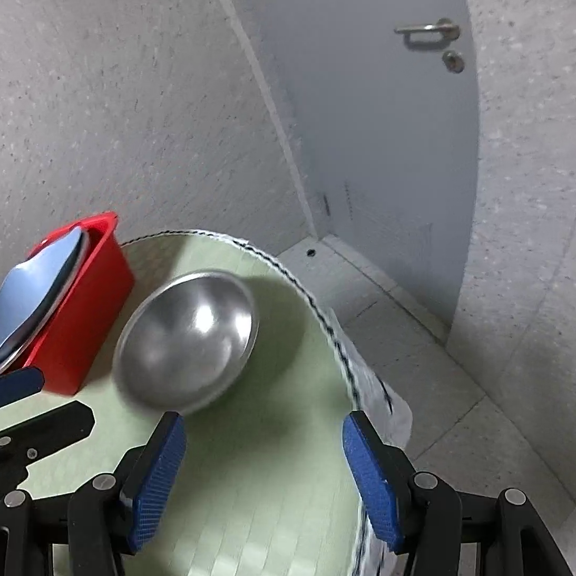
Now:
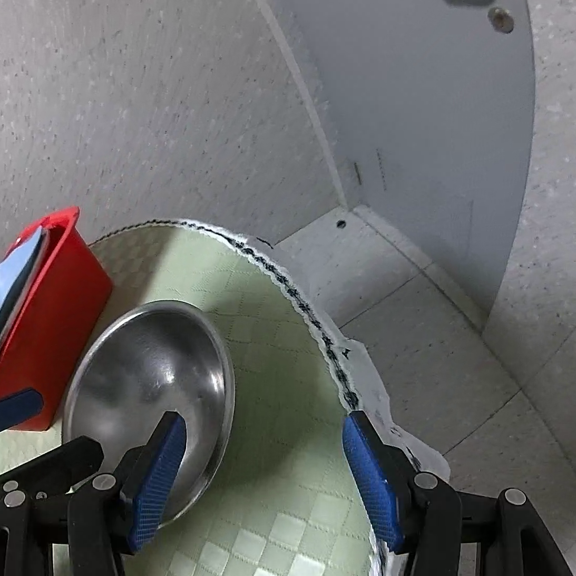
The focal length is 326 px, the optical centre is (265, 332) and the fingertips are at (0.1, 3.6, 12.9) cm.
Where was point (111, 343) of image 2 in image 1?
[158, 306]
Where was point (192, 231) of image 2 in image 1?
[203, 237]
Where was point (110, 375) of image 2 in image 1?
[150, 339]
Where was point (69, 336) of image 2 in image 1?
[99, 318]
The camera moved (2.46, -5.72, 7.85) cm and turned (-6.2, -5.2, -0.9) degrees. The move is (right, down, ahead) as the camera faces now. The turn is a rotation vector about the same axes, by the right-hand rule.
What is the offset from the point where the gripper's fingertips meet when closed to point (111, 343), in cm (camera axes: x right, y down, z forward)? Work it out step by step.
Same point in image 1: (158, 306)
Lens distortion: large, but it has little effect on this depth
With the camera's turn undone = (158, 306) rotated by (6.2, 5.2, 0.9) degrees = (189, 270)
Shift in x = 189 - 111 = 78 px
Pixels from centre = 189 - 265 = -76 px
Depth = (focal length * move right - pixels from centre * move ahead) / shift = (326 * 2.46 - (-76) * 7.85) / 78 = (801.96 - (-596.6)) / 78 = 1398.56 / 78 = 17.9 cm
Right of the camera ~ -9.1 cm
Down from the camera ~ 0.7 cm
From the fingertips = (right, down, depth) - fingertips = (-9.1, 0.7, 17.9) - (0.1, 3.6, 12.9) = (-9.2, -2.9, 5.0) cm
Between the fingers? no
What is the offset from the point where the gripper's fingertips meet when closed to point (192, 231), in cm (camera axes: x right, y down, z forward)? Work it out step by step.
Same point in image 1: (203, 237)
Lens distortion: small
With the camera's turn undone = (203, 237) rotated by (6.2, 5.2, 0.9) degrees = (233, 198)
Shift in x = 233 - 192 = 41 px
Pixels from centre = 233 - 265 = -32 px
Depth = (focal length * move right - pixels from centre * move ahead) / shift = (326 * 2.46 - (-32) * 7.85) / 41 = (801.96 - (-251.2)) / 41 = 1053.16 / 41 = 25.7 cm
Right of the camera ~ -6.0 cm
Down from the camera ~ -8.4 cm
From the fingertips = (right, down, depth) - fingertips = (-6.0, -8.4, 25.7) - (0.1, 3.6, 12.9) = (-6.1, -12.0, 12.8) cm
Between the fingers? no
